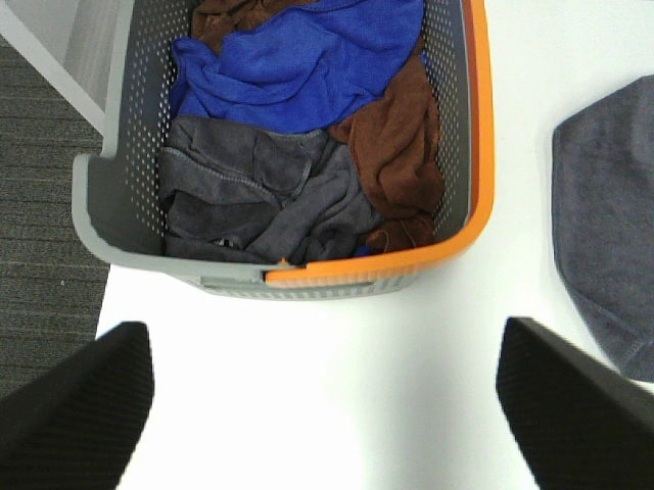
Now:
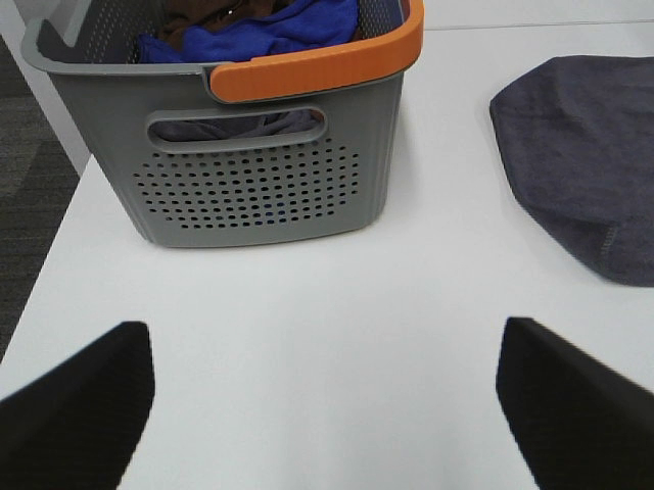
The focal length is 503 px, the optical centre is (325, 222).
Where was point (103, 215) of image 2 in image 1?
hidden
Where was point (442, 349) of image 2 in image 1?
[457, 430]
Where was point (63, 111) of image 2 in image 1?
[101, 114]
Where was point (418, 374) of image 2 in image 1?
[432, 452]
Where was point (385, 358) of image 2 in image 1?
[406, 433]
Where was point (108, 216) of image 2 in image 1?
hidden
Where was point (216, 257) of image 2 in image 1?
[260, 308]
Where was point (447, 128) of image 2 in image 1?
[501, 160]
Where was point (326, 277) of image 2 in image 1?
[361, 341]
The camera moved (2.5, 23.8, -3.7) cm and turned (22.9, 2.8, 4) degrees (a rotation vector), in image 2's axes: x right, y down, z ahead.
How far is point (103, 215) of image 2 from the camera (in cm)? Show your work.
In image 1: hidden, so can't triangulate
Depth by eye ≈ 48.4 cm
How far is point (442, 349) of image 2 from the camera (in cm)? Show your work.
In image 1: (457, 430)
Lens distortion: small
Corrected for the turn = (457, 430) rotated by (-22.9, -2.8, -4) degrees = (493, 711)
Disparity in y = 711 - 349 = 362 px
Pixels from centre = 711 - 222 = 489 px
Depth = (focal length × move down - pixels from centre × move ahead) / disparity = (503 × 23.8 - 489 × (-3.7)) / 362 = (11971.4 - (-1809.3)) / 362 = 13780.7 / 362 = 38.1 cm
